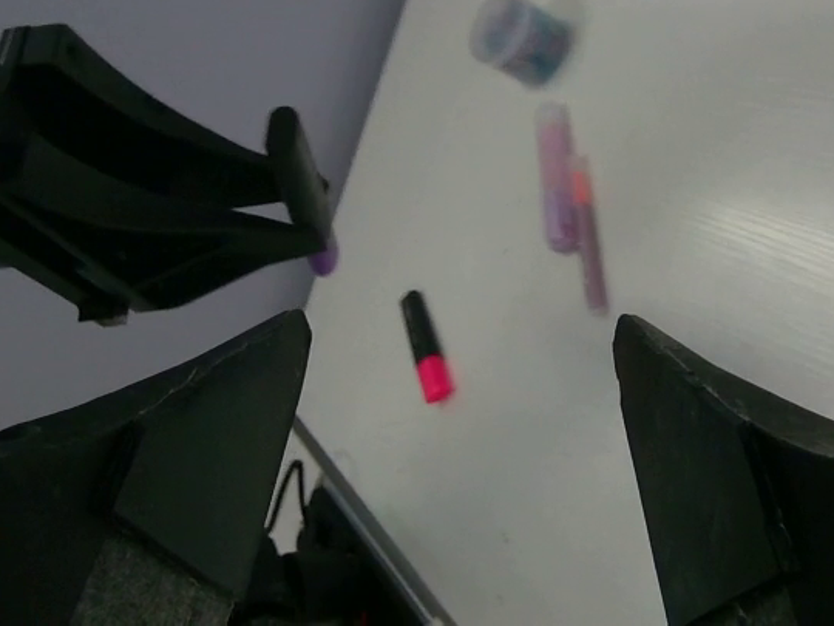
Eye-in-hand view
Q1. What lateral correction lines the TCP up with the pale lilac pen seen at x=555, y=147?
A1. right 5.8 centimetres

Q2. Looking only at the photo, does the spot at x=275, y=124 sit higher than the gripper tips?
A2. yes

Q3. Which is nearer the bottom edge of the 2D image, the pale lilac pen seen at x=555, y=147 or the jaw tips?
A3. the jaw tips

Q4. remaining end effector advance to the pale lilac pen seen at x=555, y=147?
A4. about 27.2 centimetres

